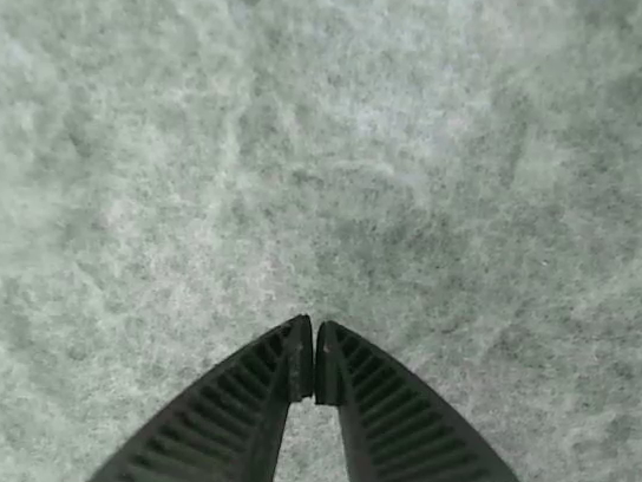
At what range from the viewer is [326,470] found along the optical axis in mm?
149

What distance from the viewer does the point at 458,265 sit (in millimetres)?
133

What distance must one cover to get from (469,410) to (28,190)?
12.5 cm

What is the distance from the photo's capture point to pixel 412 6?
0.119 m

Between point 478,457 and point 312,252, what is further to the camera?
point 312,252

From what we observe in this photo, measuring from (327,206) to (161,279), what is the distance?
46mm

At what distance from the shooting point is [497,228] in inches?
5.16

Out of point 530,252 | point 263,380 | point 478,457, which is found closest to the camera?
point 478,457

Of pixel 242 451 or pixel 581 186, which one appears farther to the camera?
pixel 581 186

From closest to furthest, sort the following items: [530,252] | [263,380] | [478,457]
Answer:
[478,457] < [263,380] < [530,252]

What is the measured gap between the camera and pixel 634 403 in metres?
0.143

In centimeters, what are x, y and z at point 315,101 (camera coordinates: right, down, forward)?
(-0.1, -3.2, 12.4)

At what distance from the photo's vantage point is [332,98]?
0.124 metres

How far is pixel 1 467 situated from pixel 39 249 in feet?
0.212

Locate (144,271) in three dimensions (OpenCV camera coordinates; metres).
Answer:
(-0.044, 0.008, 0.135)

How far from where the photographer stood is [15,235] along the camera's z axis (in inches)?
5.22

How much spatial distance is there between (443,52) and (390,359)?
69 mm

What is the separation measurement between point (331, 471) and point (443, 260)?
0.222 feet

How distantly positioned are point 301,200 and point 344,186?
0.43 inches

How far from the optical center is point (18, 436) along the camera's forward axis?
14.7cm

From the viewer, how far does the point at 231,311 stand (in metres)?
0.137

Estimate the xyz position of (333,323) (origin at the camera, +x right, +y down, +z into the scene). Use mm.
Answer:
(3, 20, 131)
